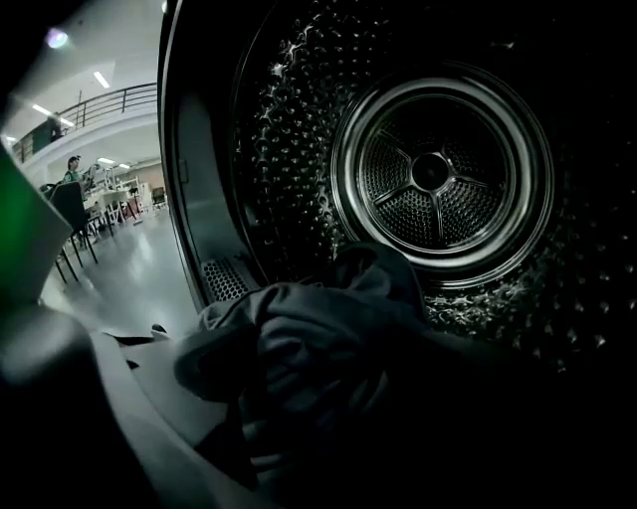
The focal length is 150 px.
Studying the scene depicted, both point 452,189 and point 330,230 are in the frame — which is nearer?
point 452,189

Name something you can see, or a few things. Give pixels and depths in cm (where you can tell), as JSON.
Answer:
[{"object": "bunched garment", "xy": [298, 338]}, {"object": "perforated drum", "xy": [438, 179], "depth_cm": 28.7}]

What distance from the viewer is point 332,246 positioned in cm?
47.2

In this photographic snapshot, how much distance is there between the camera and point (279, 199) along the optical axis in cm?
35.9

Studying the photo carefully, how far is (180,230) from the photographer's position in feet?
0.499

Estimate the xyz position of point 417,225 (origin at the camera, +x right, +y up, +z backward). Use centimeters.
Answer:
(27.7, 7.3, -36.7)

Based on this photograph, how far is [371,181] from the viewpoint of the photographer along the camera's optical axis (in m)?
0.426

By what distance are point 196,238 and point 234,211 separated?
79 mm

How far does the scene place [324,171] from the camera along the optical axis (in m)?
0.447

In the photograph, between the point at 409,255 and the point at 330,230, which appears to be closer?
the point at 409,255

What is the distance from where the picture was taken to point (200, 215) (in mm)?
170

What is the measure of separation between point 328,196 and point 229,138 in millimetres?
344

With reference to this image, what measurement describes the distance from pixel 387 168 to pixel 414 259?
274 mm

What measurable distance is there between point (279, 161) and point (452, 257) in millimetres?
508

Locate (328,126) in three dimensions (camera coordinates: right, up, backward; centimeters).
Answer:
(3.3, 36.0, -35.8)

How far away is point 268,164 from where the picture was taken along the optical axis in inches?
12.71

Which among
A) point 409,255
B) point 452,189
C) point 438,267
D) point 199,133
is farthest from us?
point 409,255

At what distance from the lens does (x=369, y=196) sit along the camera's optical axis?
449 mm
